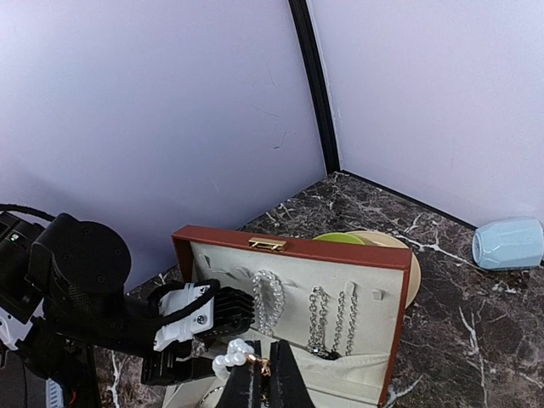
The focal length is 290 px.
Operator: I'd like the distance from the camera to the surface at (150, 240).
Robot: Close to 60.8cm.
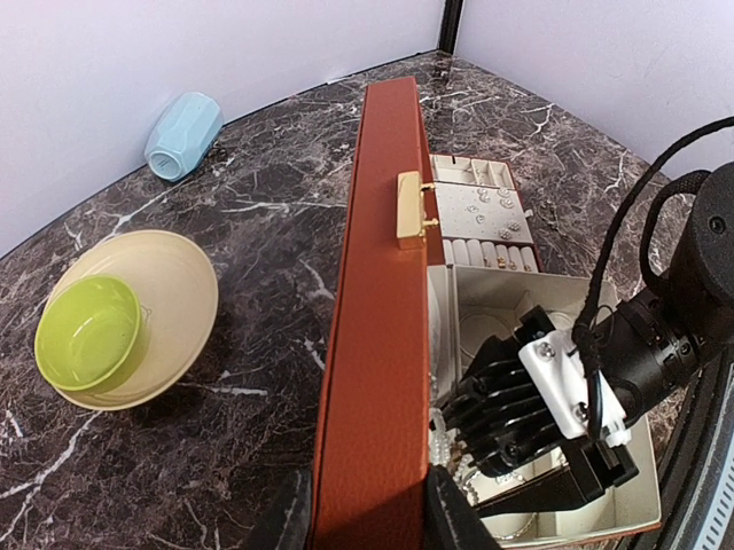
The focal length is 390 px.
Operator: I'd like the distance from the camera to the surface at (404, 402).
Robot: Close to 9.3cm.
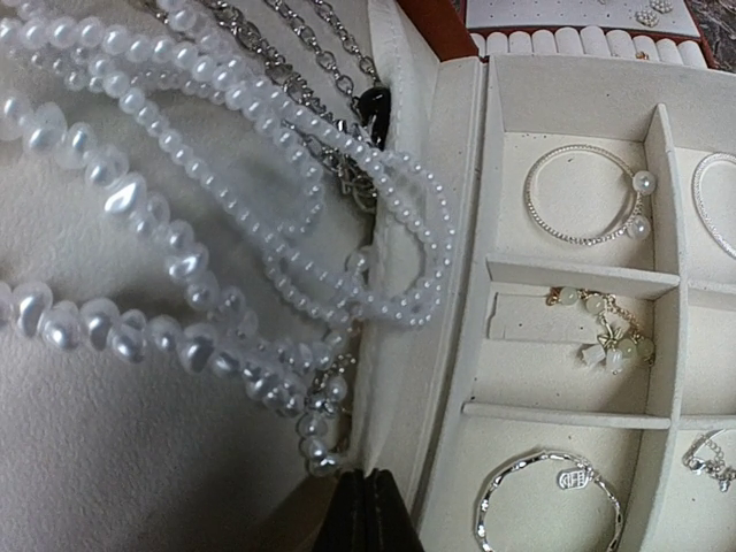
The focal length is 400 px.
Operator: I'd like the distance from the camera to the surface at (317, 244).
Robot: Close to 9.3cm.
